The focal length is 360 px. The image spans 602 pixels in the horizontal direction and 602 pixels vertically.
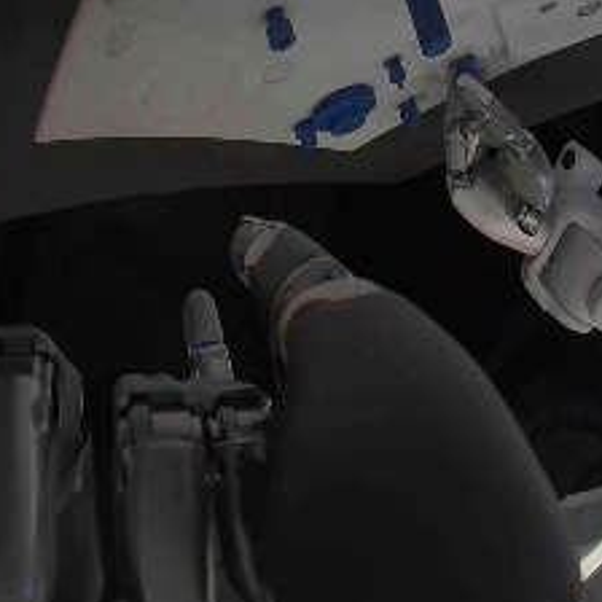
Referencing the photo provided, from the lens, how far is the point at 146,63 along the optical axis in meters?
0.173

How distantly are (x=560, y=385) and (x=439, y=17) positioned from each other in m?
1.075

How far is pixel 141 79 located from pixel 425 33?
15.5 centimetres

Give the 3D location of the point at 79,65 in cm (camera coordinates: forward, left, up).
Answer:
(14.8, 11.1, 9.7)

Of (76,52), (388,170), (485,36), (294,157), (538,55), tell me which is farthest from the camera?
(388,170)

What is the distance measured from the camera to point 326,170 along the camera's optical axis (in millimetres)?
549

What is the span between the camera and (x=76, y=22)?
12.6 cm

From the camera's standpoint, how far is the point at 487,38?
0.256m

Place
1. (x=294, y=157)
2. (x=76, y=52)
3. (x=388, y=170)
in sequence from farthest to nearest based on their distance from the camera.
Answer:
(x=388, y=170)
(x=294, y=157)
(x=76, y=52)

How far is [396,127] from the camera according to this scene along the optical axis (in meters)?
0.453

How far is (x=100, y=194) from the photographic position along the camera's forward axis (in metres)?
0.305

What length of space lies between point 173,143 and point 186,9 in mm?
162

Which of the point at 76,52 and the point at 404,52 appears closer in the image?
the point at 76,52

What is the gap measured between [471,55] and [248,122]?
0.202 meters

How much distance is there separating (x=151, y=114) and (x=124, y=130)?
0.071ft

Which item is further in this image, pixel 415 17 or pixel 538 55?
pixel 538 55

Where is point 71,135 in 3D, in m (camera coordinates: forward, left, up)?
(0.198, 0.148, 0.089)

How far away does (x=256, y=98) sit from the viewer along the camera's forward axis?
10.25 inches

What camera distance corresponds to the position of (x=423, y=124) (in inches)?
18.51

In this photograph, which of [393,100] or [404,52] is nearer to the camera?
[404,52]

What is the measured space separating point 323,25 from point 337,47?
41mm

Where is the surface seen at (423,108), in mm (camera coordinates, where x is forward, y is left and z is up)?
(399, -146, 187)

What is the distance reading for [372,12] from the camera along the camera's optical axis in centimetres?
18.0
